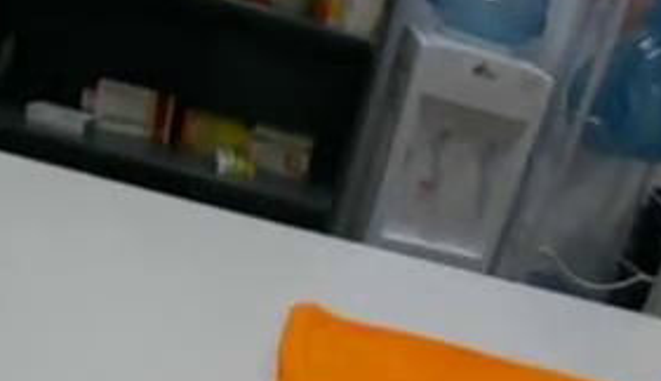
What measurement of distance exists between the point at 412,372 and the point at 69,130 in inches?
56.73

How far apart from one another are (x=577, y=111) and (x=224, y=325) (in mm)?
1423

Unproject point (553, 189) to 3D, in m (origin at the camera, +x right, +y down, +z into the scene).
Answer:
(0.606, -0.001, 2.074)

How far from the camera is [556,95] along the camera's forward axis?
189.5cm

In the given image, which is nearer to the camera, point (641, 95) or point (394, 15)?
point (641, 95)

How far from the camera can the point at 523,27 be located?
1.697 m

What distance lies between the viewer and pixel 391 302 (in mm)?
586

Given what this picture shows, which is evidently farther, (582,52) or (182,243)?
(582,52)

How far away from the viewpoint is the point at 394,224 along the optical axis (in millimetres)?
1724

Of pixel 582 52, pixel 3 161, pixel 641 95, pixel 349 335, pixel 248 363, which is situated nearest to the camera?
pixel 248 363

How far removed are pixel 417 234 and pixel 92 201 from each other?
118.3cm

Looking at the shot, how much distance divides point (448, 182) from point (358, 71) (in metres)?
0.414

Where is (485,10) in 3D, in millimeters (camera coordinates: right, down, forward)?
(332, -376, 1675)

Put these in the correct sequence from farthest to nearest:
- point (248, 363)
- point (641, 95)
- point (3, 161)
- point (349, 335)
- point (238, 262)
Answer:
point (641, 95) → point (3, 161) → point (238, 262) → point (349, 335) → point (248, 363)

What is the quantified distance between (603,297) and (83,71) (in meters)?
1.431

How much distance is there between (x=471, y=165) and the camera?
1.695m

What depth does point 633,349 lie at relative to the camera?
24.38 inches

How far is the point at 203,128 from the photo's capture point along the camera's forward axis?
6.295 feet

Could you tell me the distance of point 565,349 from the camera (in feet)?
1.923

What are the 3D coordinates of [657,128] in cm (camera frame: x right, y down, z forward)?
(68.6, -12.9, 160.2)

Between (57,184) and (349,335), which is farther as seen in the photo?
(57,184)

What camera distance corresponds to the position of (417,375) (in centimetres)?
48.8

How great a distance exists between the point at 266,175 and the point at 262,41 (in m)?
0.335
